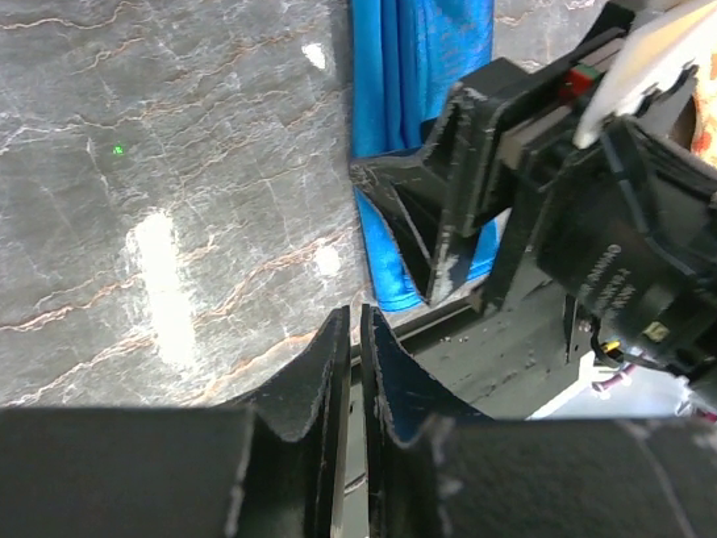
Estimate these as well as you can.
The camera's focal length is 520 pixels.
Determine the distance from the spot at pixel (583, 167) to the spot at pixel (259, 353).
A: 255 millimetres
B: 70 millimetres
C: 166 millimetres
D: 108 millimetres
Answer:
C
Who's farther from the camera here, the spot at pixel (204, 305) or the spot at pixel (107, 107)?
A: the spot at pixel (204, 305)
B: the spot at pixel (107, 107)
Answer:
A
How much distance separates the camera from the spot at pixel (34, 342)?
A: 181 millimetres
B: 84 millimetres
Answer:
A
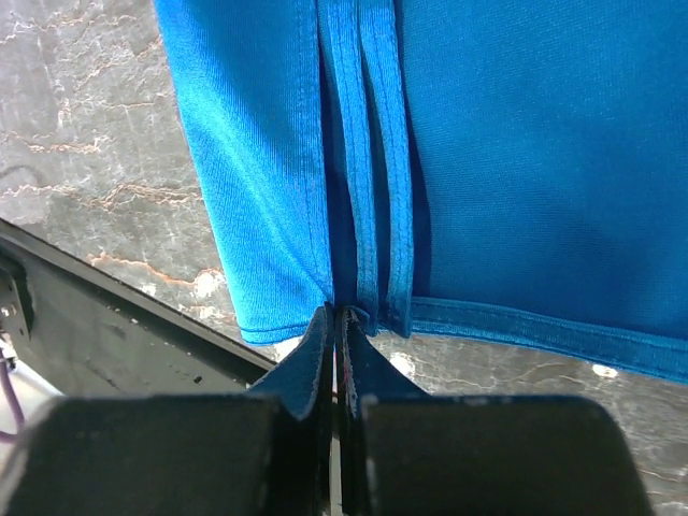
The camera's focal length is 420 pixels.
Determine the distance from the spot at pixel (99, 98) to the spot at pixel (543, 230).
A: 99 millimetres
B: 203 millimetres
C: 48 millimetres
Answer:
B
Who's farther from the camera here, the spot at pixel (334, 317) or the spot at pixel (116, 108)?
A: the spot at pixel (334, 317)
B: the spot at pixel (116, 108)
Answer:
B
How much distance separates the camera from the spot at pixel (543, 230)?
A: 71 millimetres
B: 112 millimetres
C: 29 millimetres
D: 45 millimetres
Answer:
B
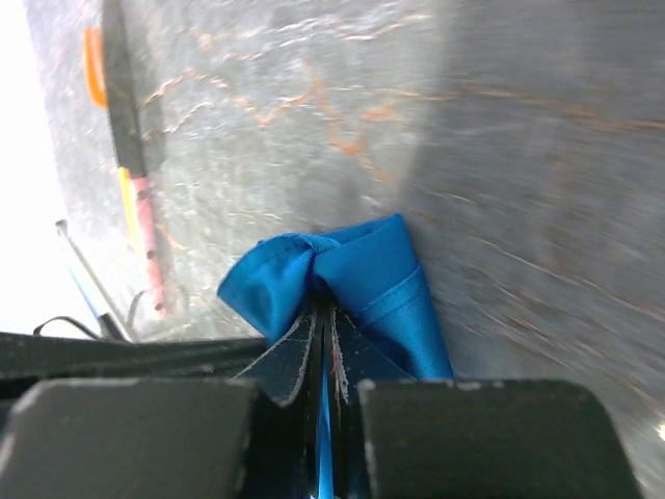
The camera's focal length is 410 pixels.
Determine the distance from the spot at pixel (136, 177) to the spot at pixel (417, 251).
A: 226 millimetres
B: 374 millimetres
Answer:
A
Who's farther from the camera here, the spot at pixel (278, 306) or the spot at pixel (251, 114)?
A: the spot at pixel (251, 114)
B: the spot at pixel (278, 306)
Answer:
A
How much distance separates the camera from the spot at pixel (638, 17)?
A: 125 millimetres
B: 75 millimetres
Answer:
B
